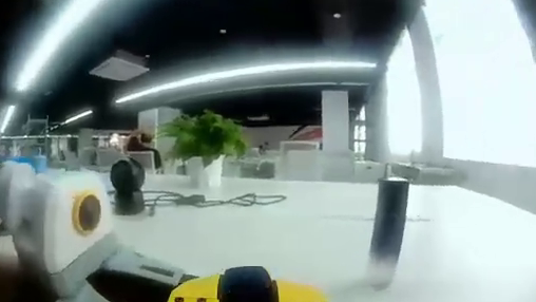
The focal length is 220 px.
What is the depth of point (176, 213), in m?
0.522
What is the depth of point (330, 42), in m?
2.957
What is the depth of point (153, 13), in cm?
210.4
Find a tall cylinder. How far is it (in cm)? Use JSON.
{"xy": [393, 188], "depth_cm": 20.2}
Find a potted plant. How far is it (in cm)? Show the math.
Pixel: (208, 137)
Opposite edges: (183, 161), (235, 121)
Size in pixels = √((235 − 183)² + (161 − 121)²) = 66 px
True size ≈ 26.1 cm
Depth = focal length × true size ÷ size in pixels = 220 × 26.1 ÷ 66 = 87.0 cm
